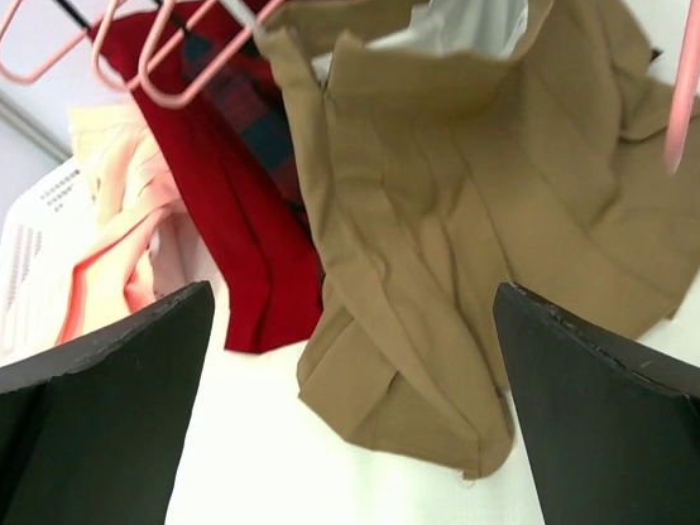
What is the depth value of the spot at [489, 278]? (Unit: centimetres) Leave out the unit.
43.4

What is the depth value of the spot at [695, 317]? (Unit: centimetres) Leave out the unit.
39.7

What is the depth value of the skirt near [474, 205]? (Unit: centimetres) Leave out the unit.
42.4

What is the depth value of the spot at [214, 187]? (Unit: centimetres) Leave out the unit.
48.1

What is the depth value of the spot at [310, 352]? (Unit: centimetres) Leave out the unit.
45.9

What is the depth value of the spot at [288, 509]? (Unit: centimetres) Leave out the unit.
45.0

